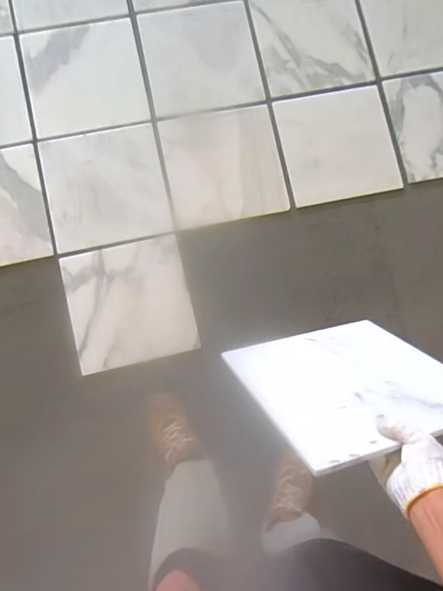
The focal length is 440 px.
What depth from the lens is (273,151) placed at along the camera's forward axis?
1162 millimetres

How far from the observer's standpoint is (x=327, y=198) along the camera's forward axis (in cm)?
118.5

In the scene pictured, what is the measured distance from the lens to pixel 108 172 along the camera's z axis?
1.106m

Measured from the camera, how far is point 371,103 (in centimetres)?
116.0

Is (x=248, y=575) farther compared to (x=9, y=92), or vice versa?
(x=9, y=92)

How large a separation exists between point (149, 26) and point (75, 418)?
101.5 centimetres

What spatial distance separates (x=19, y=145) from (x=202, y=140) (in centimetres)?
45.4

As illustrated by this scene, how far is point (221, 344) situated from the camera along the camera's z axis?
1.138 metres

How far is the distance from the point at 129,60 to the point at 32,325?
0.720 meters

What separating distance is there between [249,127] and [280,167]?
0.132 metres

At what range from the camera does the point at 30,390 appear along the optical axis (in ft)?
3.531

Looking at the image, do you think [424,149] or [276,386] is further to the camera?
[424,149]

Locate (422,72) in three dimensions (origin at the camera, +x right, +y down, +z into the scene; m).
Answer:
(0.556, -0.619, 1.222)

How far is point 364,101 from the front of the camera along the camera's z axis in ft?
3.797

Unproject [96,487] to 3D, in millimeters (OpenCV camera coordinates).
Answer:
(-299, 459, 1053)

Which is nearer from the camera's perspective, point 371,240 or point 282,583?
point 282,583

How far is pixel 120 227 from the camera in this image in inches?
43.69

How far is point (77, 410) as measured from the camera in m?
1.075

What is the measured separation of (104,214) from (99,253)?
10.0 centimetres

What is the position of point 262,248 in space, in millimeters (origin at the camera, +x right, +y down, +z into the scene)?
(110, -126, 1167)

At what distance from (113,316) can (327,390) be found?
0.600m
